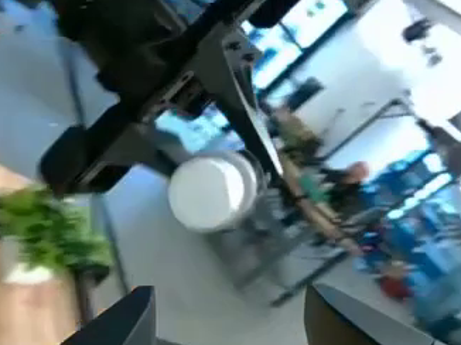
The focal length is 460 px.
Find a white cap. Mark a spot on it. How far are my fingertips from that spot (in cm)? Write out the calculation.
Where the fingertips would meet: pixel (242, 309), depth ≈ 10.9 cm
White cap: pixel (207, 187), depth ≈ 19.3 cm
Ahead = object depth − fingertip depth = 19.3 − 10.9 = 8.4 cm
Right of the fingertips ≈ -0.6 cm
Down from the fingertips ≈ -3.7 cm
Distance = √(ahead² + right² + down²) = √(8.4² + (-0.6)² + (-3.7)²) = 9.2 cm
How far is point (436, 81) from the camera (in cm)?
411.1
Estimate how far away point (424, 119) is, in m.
4.088
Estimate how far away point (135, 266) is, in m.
2.707
